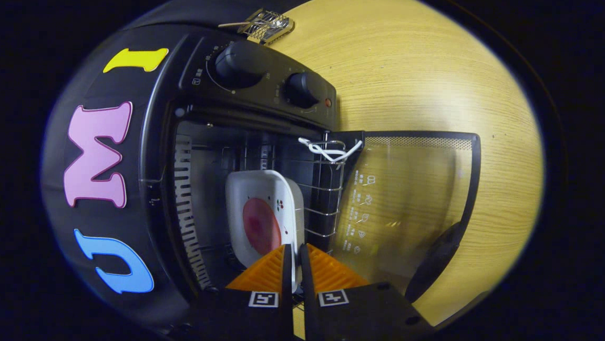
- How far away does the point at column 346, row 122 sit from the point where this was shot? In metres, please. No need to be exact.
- 0.21 metres
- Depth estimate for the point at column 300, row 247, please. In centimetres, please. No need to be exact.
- 14 centimetres
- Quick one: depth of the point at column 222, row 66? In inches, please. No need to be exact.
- 3 inches
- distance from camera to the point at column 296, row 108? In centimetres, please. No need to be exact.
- 14 centimetres
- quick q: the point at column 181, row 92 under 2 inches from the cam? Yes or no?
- no
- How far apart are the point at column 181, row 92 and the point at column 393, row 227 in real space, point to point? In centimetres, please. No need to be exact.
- 24 centimetres
